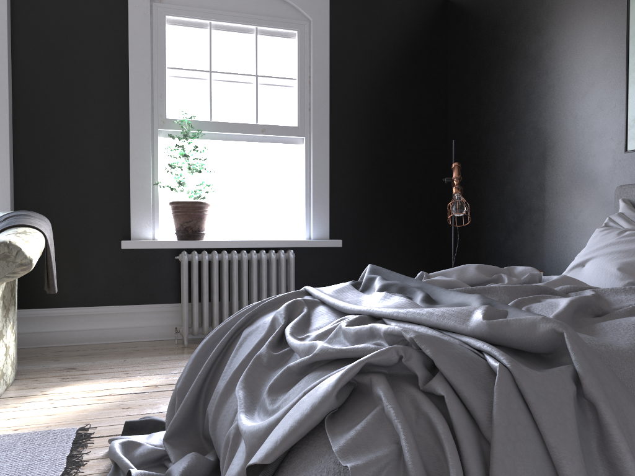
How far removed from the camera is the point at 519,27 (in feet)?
15.7

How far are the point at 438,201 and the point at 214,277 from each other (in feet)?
8.41

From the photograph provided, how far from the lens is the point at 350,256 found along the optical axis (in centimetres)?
560

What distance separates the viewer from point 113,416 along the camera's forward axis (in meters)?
2.95

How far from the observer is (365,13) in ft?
18.3

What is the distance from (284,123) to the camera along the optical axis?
5264 millimetres

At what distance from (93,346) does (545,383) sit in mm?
4280

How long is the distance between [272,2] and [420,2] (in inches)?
64.2

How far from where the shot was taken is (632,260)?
2888 mm

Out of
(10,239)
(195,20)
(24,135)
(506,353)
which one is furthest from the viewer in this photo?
(195,20)

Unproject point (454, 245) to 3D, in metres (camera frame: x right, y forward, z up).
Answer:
(1.45, 5.79, 0.03)

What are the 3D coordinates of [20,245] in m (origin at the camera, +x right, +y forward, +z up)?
(-1.71, 3.17, 0.02)

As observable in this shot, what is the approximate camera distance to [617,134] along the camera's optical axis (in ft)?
12.6

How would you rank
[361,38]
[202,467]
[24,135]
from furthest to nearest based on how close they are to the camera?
1. [361,38]
2. [24,135]
3. [202,467]

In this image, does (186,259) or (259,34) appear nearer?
(186,259)

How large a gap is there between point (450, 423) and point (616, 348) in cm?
65

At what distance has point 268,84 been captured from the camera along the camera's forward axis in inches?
205

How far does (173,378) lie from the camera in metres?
3.71

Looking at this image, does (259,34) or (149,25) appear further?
(259,34)

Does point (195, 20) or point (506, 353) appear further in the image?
point (195, 20)

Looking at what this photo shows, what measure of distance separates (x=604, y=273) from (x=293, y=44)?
141 inches

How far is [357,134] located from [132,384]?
3296mm

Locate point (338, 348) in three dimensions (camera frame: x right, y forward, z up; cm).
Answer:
(6, 155, -28)
